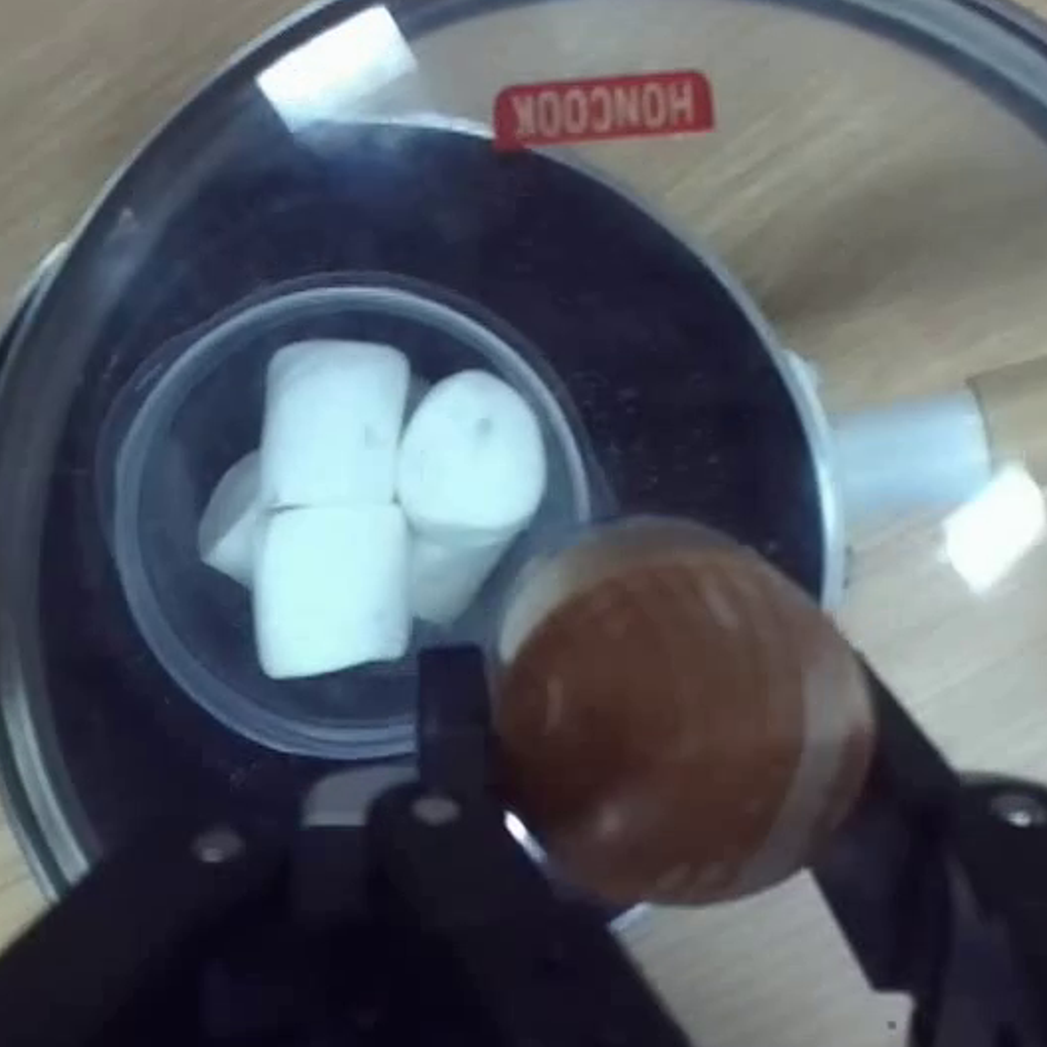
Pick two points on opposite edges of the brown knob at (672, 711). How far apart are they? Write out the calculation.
Actual span ≈ 3.8 cm
Endpoints: (494, 711), (871, 711)
Span in the image = 871 - 494 = 377 px
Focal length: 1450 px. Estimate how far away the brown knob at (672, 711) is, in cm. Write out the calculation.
Depth = focal length * actual span / span in the image = 1450 * 3.8 / 377 = 14.6 cm
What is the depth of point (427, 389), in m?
0.265
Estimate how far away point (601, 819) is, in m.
0.146
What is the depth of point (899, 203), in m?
0.319
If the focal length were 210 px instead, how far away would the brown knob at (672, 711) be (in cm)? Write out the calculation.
Depth = focal length * actual span / span in the image = 210 * 3.8 / 377 = 2.1 cm
